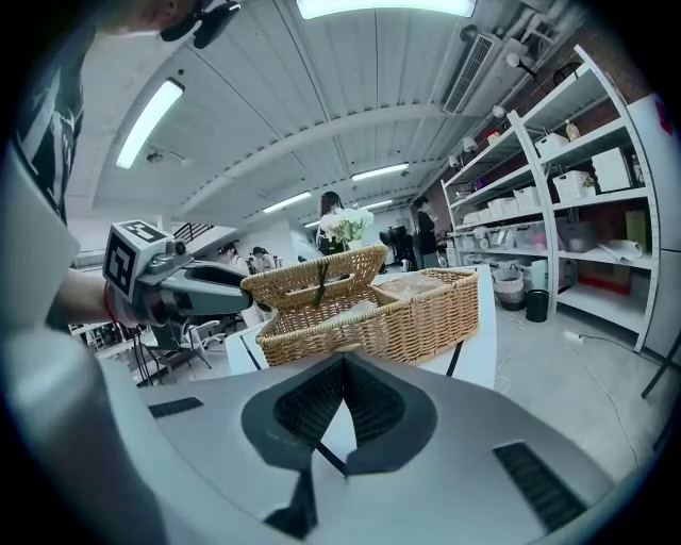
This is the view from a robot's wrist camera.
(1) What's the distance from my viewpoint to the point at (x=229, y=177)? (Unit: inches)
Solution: 85.2 in
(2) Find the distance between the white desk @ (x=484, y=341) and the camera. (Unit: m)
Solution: 0.174 m
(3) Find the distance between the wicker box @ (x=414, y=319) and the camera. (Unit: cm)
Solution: 17.9 cm
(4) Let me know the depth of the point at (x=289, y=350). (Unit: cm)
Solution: 15.9 cm
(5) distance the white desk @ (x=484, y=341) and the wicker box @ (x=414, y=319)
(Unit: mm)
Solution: 123 mm
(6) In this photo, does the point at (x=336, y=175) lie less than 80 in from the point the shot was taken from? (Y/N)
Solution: N
